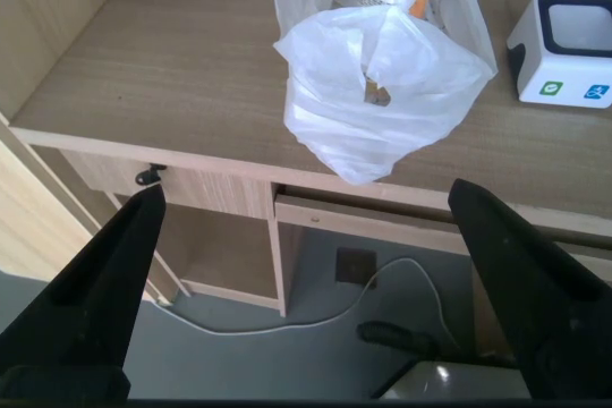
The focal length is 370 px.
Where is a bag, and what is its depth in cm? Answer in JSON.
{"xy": [385, 85], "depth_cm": 27.2}
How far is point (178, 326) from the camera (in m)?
1.00
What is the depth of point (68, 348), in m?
0.07
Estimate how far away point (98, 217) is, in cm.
63.8
